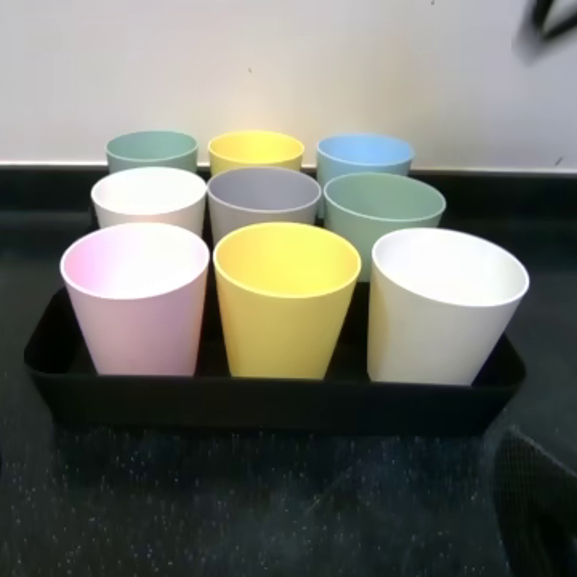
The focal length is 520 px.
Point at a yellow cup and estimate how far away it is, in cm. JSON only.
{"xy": [287, 263], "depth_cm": 31.8}
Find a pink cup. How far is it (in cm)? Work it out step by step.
Location: (135, 265)
Edge pixels: (135, 223), (135, 374)
Apparent size = 374 − 223 = 151 px
Actual size ≈ 8.5 cm
Distance = focal length × actual size / apparent size = 520 × 8.5 / 151 = 29.3 cm
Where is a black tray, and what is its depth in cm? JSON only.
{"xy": [209, 399], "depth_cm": 27.6}
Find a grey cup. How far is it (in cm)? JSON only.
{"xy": [255, 194], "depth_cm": 40.3}
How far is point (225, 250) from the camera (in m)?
0.292
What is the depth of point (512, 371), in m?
0.279
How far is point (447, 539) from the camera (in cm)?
23.7
